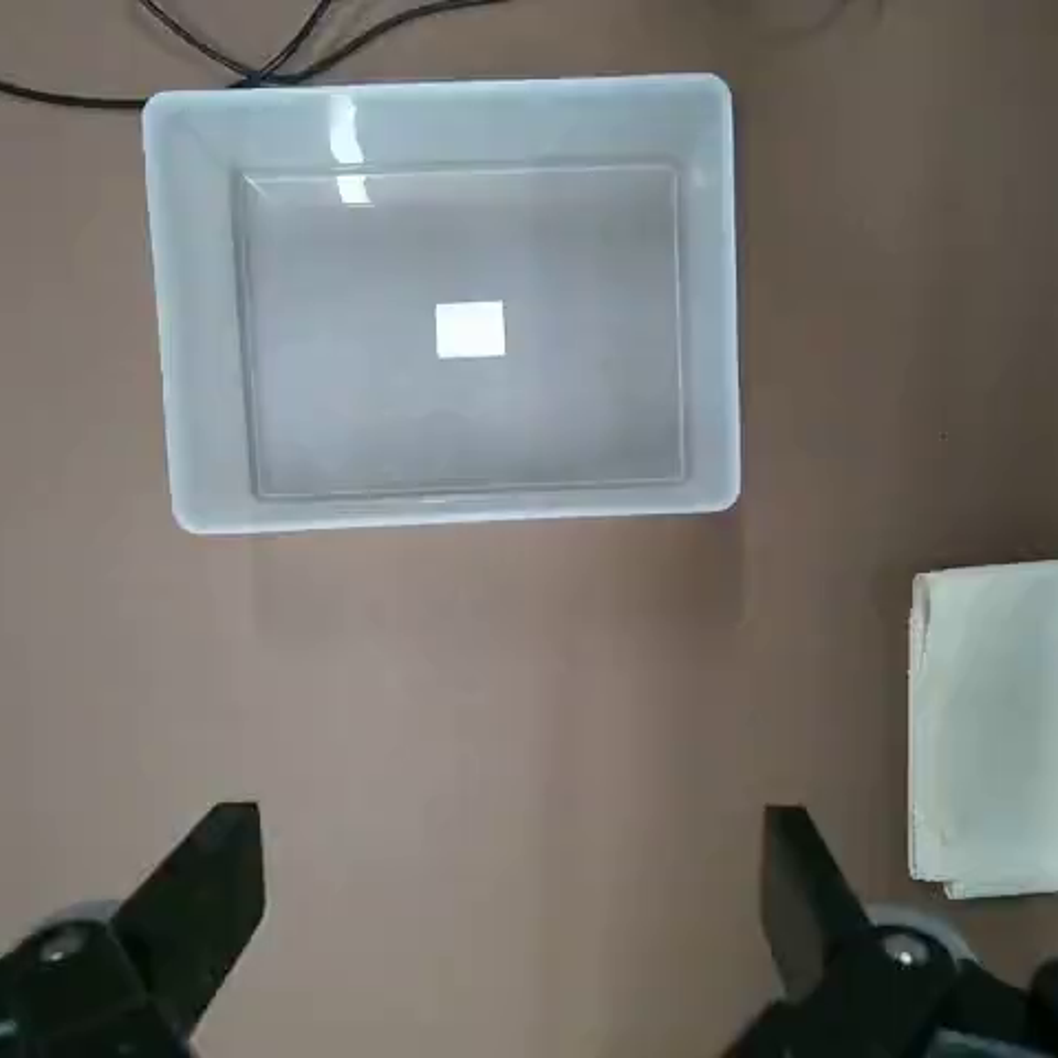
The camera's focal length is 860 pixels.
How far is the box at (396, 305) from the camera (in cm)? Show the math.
Physical span ≈ 32.9 cm
Edge pixels: (156, 314), (738, 294)
Apparent span = √((738 − 156)² + (314 − 294)²) = 582 px
Depth = focal length × physical span ÷ apparent span = 860 × 32.9 ÷ 582 = 48.6 cm
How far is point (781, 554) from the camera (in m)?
0.592
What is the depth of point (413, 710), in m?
0.596
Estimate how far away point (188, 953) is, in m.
0.114
